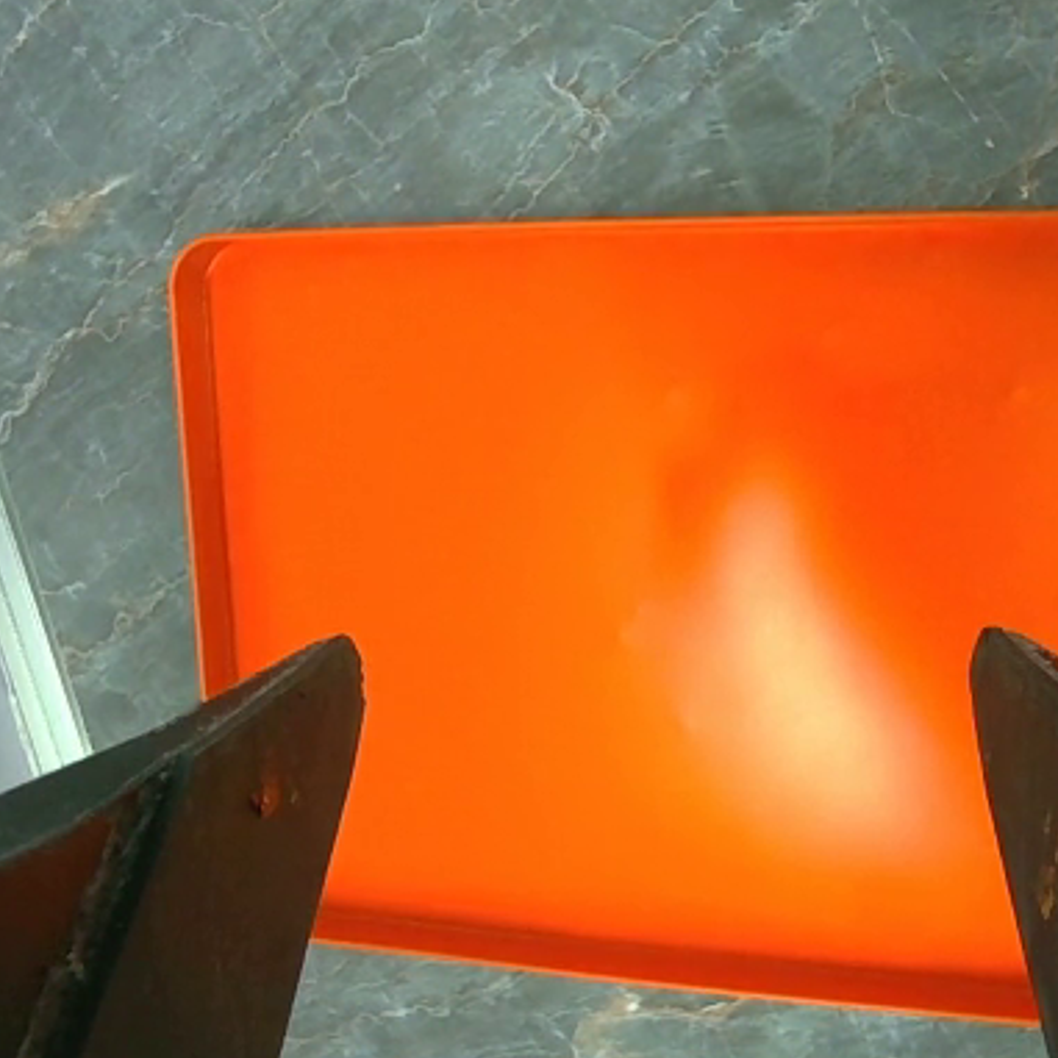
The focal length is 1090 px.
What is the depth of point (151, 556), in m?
0.32
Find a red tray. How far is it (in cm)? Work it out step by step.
Pixel: (665, 509)
Edges: (843, 219), (854, 1002)
Apparent size = √((854 - 843)² + (1002 - 219)²) = 783 px
Real size ≈ 20.8 cm
Distance from the camera = focal length × real size / apparent size = 1090 × 20.8 / 783 = 29.0 cm
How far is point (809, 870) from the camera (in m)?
0.29
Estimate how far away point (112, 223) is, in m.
0.31
